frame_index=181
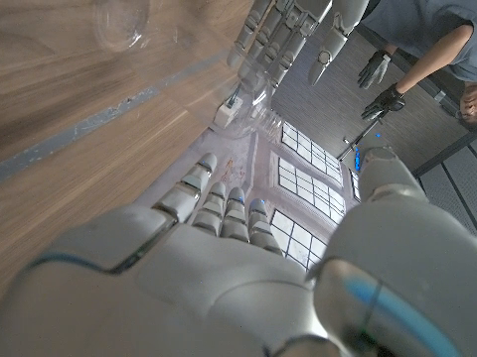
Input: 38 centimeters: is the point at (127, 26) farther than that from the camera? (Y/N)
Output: N.
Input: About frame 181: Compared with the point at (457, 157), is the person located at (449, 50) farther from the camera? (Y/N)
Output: N.
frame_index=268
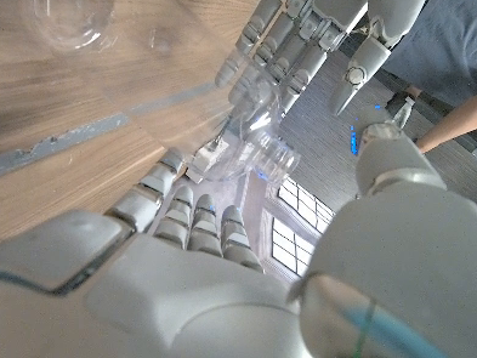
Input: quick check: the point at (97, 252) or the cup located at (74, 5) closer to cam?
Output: point at (97, 252)
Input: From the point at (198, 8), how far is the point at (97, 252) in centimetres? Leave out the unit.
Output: 29.7
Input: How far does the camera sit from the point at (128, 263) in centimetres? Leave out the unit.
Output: 6.5
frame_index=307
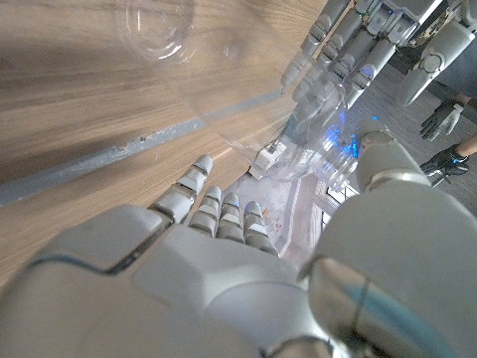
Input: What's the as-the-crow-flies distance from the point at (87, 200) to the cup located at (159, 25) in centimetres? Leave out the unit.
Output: 16.1
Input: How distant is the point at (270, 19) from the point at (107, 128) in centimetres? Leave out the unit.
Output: 23.0
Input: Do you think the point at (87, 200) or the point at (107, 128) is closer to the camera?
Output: point at (107, 128)
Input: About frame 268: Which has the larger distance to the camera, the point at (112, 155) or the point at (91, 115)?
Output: point at (112, 155)
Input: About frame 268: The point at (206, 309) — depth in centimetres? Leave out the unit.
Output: 6.3
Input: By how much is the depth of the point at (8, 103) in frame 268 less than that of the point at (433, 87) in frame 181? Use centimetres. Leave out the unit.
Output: 147.0
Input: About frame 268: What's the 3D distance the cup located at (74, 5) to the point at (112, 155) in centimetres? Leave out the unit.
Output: 17.7
